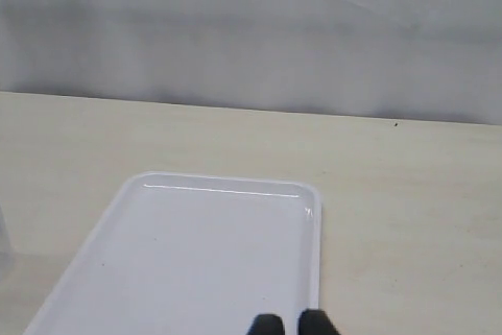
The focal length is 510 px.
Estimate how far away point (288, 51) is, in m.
0.67
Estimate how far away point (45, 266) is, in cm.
42.6
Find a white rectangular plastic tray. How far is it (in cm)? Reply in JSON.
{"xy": [189, 256], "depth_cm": 44.2}
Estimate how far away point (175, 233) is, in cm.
46.8
